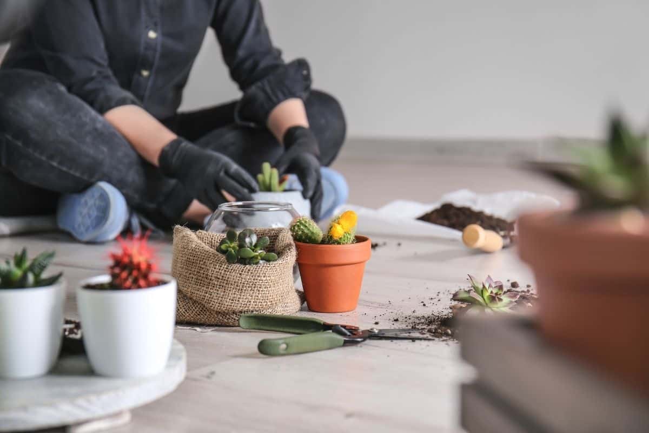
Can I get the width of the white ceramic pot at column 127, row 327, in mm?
Probably around 79 millimetres.
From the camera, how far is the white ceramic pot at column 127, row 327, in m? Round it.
The white ceramic pot at column 127, row 327 sits about 0.93 metres away.
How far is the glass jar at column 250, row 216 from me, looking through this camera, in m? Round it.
That's 1.28 metres.
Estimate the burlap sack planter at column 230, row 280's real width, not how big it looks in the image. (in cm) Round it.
It's about 13 centimetres across.
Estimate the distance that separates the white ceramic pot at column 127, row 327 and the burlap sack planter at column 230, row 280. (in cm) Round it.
My estimate is 25 centimetres.
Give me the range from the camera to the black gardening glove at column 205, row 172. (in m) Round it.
1.67 metres from the camera.
